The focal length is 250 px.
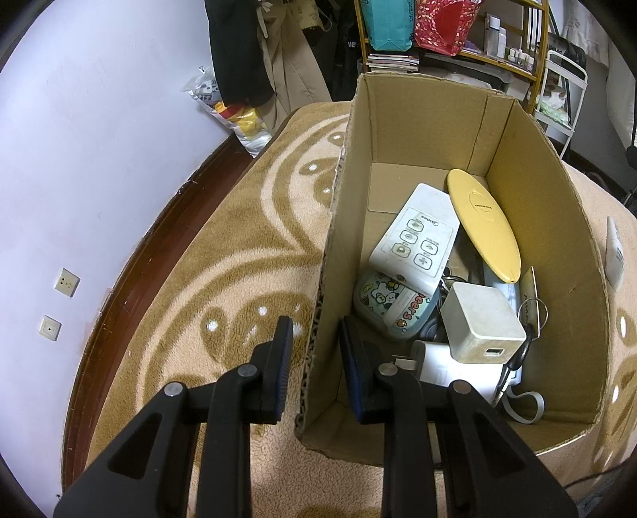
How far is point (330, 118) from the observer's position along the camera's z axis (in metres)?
0.359

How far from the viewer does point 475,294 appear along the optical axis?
5.12 inches

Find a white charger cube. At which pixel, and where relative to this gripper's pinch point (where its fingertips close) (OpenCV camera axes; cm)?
(480,323), offset (9.0, 0.0, -2.2)

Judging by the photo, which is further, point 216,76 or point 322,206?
point 216,76

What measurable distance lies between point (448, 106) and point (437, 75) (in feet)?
2.725

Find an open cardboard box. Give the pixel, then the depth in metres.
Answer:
[430, 119], 0.181 metres

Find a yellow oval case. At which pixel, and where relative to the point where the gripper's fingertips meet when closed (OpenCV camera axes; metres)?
(483,222), offset (0.136, -0.065, 0.033)

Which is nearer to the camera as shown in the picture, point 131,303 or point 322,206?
point 322,206

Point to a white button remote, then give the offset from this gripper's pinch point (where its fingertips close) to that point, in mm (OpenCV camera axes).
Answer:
(418, 235), offset (75, -52, 36)

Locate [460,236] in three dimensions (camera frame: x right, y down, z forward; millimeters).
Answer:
(132, -21, 195)

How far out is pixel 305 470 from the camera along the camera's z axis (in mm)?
135

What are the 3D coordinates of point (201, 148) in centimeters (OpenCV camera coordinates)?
(-51.3, -50.1, 93.9)

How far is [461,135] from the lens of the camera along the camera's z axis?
184 millimetres

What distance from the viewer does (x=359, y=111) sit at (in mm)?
148

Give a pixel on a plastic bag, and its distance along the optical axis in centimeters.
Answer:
(235, 116), 81.8 centimeters

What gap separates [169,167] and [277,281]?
3.050 feet

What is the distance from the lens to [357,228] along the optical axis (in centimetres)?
16.8

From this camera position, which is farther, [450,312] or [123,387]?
[123,387]

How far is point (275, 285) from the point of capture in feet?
0.759

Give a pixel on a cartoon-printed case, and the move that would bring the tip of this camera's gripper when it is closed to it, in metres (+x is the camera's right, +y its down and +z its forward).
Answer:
(392, 307), offset (0.052, -0.003, 0.027)

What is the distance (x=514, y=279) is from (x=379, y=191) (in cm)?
15.0

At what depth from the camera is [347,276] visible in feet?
0.459

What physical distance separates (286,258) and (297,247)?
1.6cm
